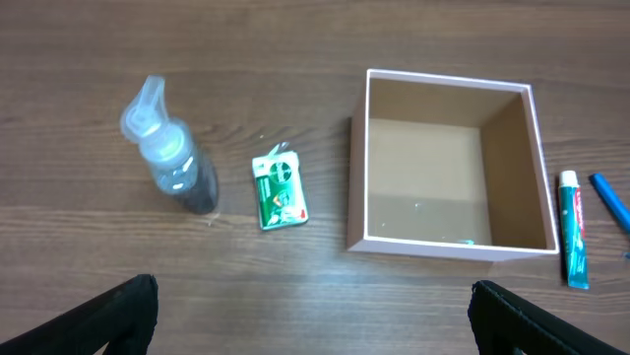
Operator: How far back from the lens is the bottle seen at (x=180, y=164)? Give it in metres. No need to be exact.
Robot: 0.29 metres.
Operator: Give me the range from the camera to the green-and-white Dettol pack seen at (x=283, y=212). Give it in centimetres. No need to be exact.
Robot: 37 centimetres.
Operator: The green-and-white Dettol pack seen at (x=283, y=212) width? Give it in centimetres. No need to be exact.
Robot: 5 centimetres.
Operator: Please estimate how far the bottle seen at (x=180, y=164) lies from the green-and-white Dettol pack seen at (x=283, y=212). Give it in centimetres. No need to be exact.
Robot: 13 centimetres.
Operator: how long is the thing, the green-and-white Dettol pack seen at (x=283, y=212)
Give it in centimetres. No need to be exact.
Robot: 9 centimetres.
